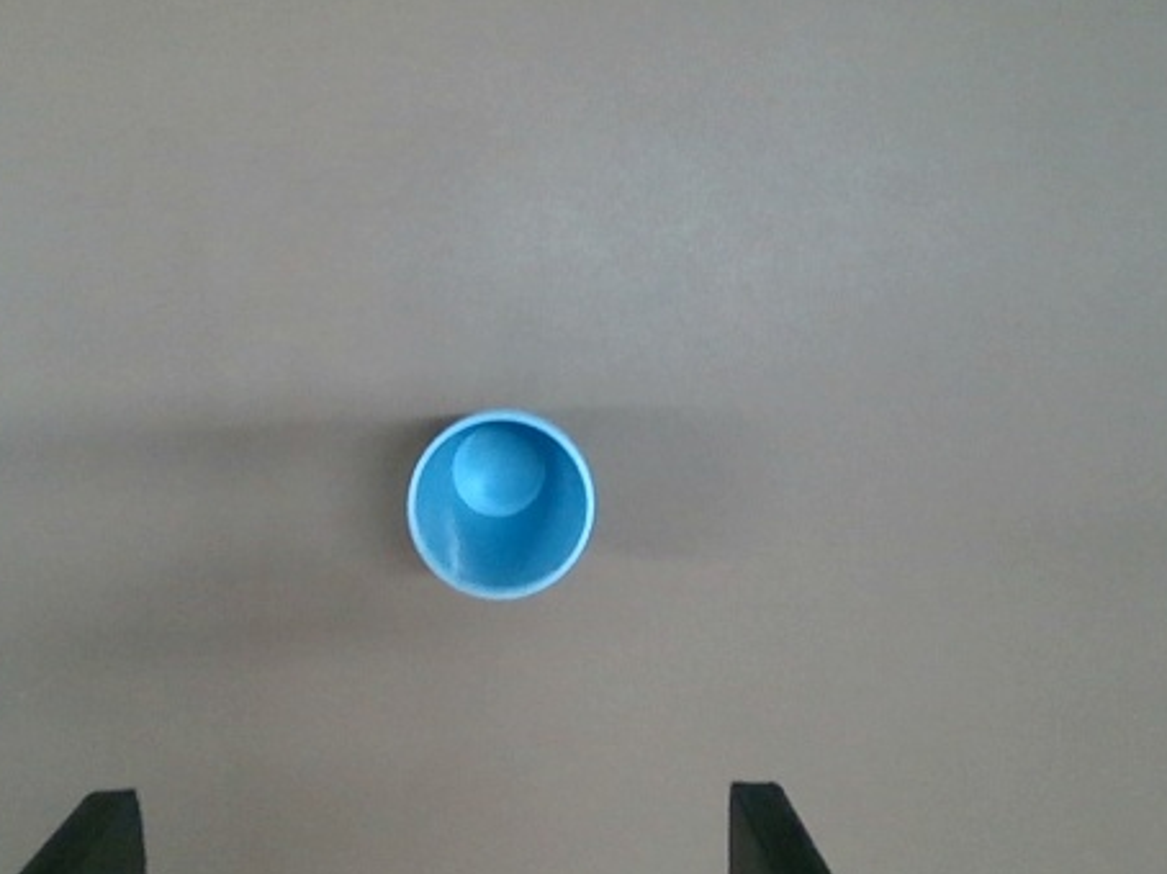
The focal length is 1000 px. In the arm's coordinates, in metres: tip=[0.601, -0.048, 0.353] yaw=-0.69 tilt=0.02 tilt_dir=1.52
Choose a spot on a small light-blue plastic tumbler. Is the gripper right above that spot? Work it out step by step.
Small light-blue plastic tumbler: pixel (499, 502)
Where the gripper would land: (482, 488)
Gap right in the picture: about 0.009 m
Gap up in the picture: about -0.007 m
Picture right, in the arm's axes = (cos(yaw), sin(yaw)) = (cos(-0.69), sin(-0.69)) = (0.771, -0.637)
Picture up, in the arm's axes = (-sin(yaw), cos(yaw)) = (0.637, 0.771)
Move = gap right * picture right + gap up * picture up = 0.009 * (0.771, -0.637) + (-0.007) * (0.637, 0.771) = (0.002, -0.011) m
Target = tip + move = (0.601, -0.048) + (0.002, -0.011) = (0.603, -0.059) m
Distance to move = sqrt(0.002^2 + (-0.011)^2) = 0.011 m
Lined up (within 0.02 m)? 0.011 < 0.02, so yes
